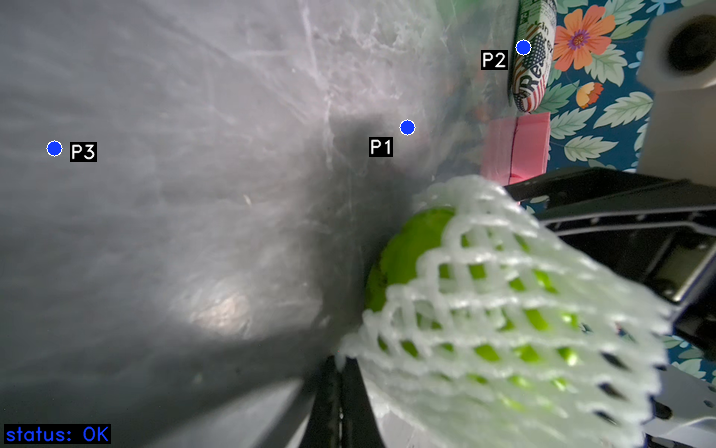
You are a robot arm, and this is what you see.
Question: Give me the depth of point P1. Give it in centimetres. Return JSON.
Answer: {"answer_cm": 12.8}

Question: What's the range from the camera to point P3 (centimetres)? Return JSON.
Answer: {"answer_cm": 4.0}

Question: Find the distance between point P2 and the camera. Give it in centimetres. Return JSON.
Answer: {"answer_cm": 31.3}

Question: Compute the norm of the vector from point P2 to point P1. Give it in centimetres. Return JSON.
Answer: {"answer_cm": 31.2}

